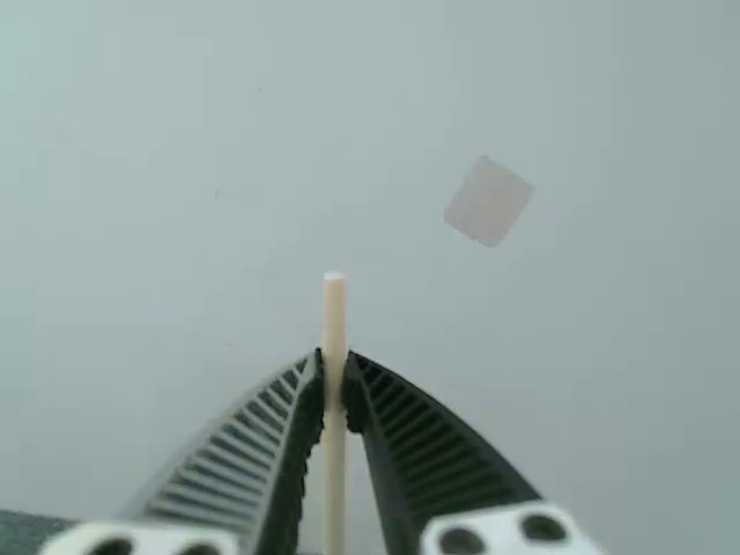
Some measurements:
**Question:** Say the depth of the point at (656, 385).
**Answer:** approx. 51.5 cm

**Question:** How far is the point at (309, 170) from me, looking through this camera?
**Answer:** approx. 35.4 cm

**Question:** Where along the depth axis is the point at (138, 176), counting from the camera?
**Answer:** approx. 32.9 cm

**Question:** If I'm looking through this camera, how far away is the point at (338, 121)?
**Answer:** approx. 34.6 cm

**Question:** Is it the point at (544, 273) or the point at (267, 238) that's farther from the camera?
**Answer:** the point at (544, 273)

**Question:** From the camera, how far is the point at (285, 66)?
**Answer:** approx. 32.6 cm

